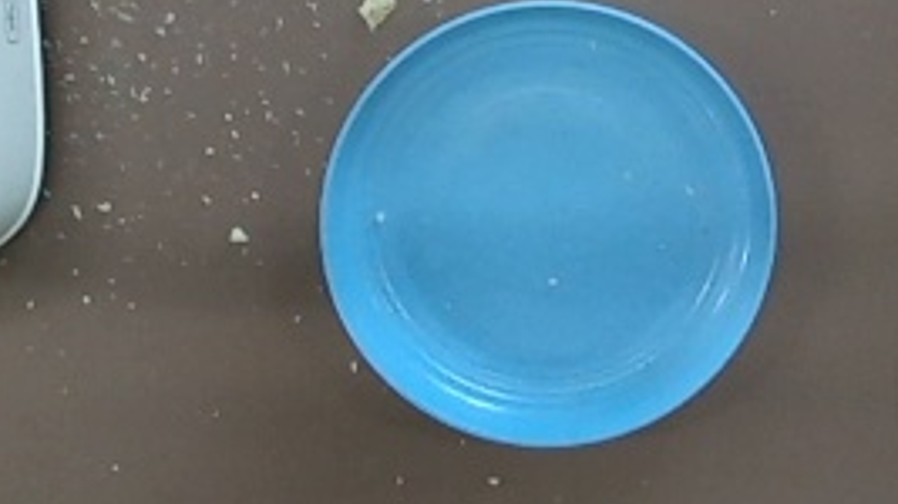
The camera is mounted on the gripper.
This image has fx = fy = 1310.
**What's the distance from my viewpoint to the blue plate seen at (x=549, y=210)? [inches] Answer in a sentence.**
From where the picture was taken, the blue plate seen at (x=549, y=210) is about 23.0 inches away.

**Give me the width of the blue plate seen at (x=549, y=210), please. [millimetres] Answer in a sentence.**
From the image, the width of the blue plate seen at (x=549, y=210) is estimated at 198 millimetres.

